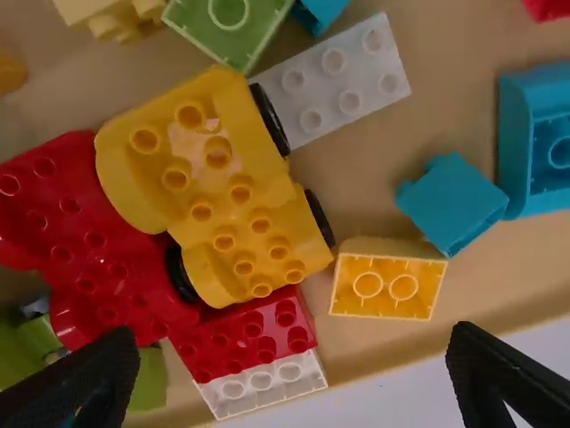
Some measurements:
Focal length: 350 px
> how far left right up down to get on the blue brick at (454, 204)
6.5 centimeters to the right, 1.6 centimeters up
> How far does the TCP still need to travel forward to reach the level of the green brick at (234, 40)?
6.3 centimeters
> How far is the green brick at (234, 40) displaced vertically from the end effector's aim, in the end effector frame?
7.5 centimeters up
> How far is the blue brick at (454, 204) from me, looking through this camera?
14.0 centimeters
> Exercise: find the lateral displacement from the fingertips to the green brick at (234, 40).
2.0 centimeters to the left
